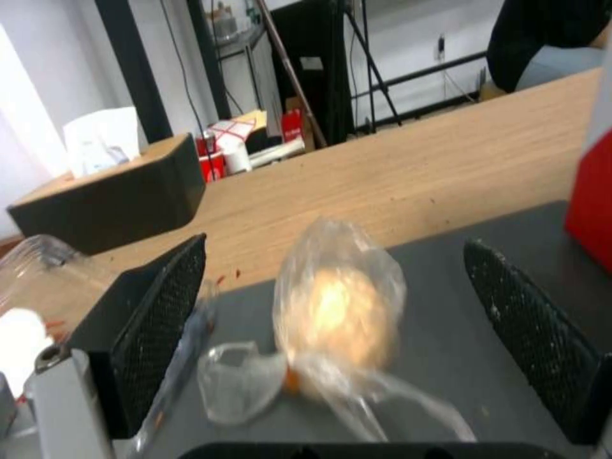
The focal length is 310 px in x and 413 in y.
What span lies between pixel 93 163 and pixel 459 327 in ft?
1.571

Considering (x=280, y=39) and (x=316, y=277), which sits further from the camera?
(x=280, y=39)

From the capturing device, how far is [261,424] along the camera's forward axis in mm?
204

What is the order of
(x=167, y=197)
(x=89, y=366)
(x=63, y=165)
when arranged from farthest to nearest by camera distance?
(x=63, y=165), (x=167, y=197), (x=89, y=366)

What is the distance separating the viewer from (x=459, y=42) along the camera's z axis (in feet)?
7.448

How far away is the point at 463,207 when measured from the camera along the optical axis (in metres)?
0.310

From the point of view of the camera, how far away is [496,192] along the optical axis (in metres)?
0.313

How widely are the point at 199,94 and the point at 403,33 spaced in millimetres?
1772

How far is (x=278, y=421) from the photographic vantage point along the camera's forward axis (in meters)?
0.203

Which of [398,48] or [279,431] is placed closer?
[279,431]

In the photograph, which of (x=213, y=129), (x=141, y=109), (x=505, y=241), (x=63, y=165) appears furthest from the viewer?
(x=213, y=129)

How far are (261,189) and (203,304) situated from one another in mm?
198

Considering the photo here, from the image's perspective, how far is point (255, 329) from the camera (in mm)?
265

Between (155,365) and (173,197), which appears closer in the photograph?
(155,365)

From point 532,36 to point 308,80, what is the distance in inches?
54.65

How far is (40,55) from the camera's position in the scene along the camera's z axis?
1.598 feet

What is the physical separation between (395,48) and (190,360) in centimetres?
240.9

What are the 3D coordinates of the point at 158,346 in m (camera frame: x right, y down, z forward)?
(-0.042, 0.025, 0.087)

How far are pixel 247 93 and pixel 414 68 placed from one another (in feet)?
4.722

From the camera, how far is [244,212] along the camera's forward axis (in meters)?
0.422

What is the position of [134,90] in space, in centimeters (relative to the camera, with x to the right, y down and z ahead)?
(-34.0, -20.4, 60.4)

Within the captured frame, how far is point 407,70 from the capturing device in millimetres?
2340

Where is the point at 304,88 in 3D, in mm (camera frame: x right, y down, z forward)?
(-18, -776, 2290)
